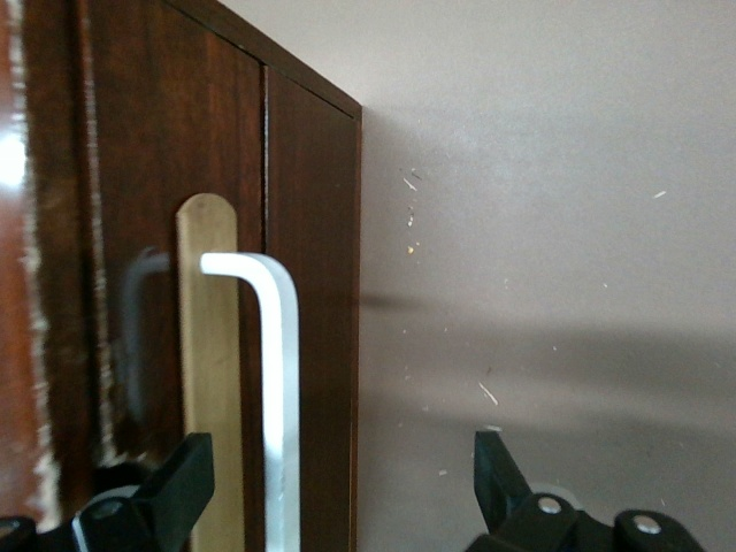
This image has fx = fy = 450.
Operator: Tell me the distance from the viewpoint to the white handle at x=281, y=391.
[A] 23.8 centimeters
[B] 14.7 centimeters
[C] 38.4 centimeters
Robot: B
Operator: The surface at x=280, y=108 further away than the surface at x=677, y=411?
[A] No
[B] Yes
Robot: A
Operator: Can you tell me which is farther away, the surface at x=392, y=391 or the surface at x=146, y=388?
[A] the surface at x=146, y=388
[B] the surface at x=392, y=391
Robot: B
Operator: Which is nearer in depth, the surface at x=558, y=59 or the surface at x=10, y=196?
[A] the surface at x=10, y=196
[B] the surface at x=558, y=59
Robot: A
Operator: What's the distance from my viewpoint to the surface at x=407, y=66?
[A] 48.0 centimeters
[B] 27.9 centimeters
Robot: B
